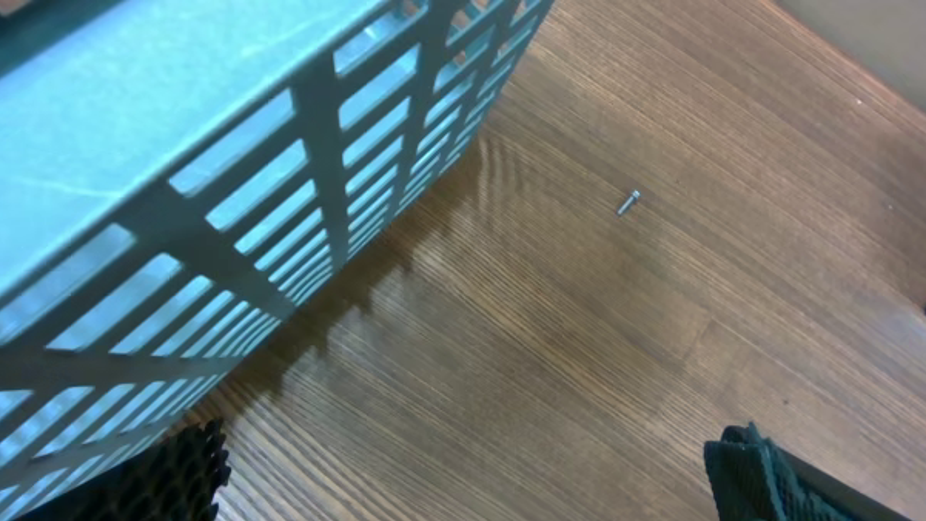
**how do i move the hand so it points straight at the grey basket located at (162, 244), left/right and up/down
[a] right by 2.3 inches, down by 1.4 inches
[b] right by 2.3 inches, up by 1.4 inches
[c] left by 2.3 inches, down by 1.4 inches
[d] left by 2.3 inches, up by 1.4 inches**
d

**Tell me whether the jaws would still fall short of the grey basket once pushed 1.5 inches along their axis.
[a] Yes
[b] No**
b

